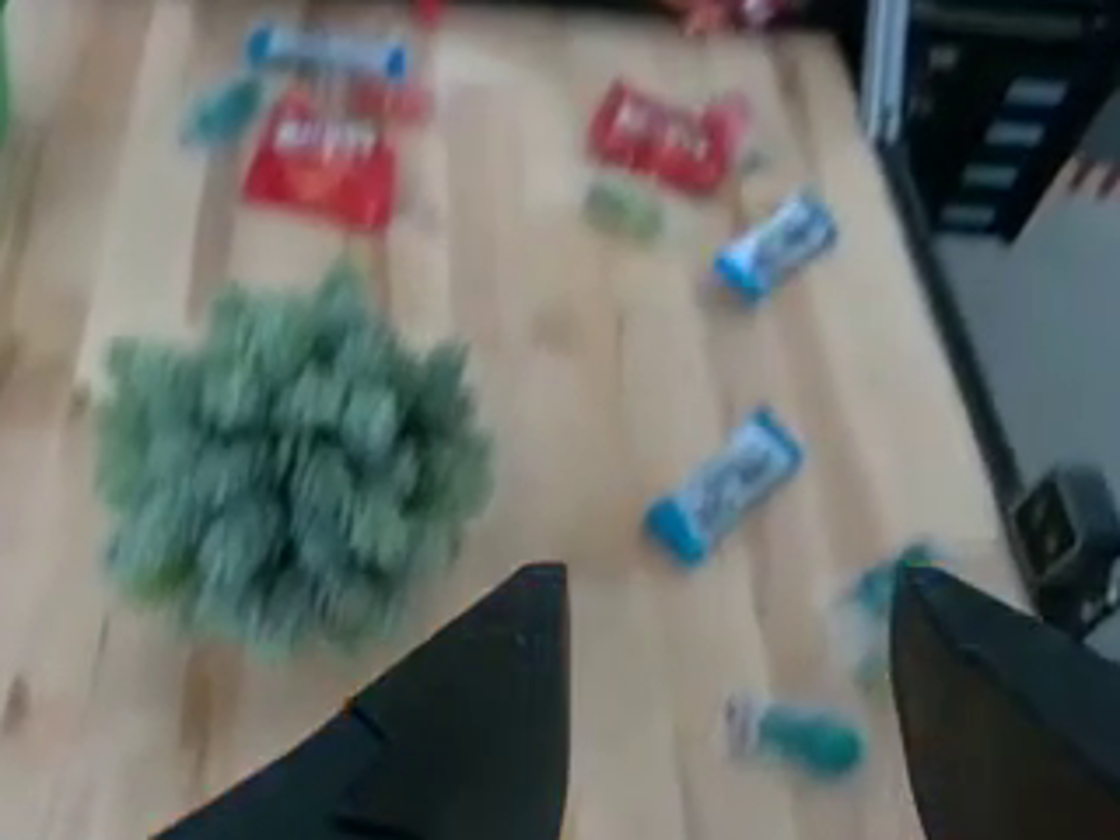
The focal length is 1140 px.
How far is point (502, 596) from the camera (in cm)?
9.5
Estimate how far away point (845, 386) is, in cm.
60.8
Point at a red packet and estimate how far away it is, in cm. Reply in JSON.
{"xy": [323, 166], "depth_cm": 62.3}
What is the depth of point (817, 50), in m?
0.788
